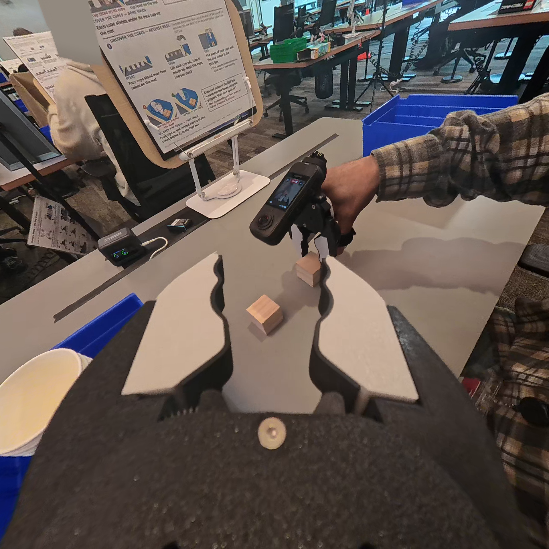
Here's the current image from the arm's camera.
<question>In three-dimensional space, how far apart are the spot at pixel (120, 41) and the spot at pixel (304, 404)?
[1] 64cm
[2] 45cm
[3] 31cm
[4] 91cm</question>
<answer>1</answer>
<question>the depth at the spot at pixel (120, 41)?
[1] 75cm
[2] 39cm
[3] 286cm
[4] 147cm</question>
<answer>2</answer>
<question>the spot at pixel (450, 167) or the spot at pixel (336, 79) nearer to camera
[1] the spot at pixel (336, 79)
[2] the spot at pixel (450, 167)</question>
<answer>2</answer>
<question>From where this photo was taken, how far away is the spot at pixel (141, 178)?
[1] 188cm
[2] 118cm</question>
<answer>2</answer>
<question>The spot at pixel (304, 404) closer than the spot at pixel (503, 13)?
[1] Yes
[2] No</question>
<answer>1</answer>
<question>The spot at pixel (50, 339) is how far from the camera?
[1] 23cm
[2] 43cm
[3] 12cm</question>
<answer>2</answer>
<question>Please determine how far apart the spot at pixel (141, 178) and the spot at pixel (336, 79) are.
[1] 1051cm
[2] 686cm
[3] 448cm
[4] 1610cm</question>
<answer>3</answer>
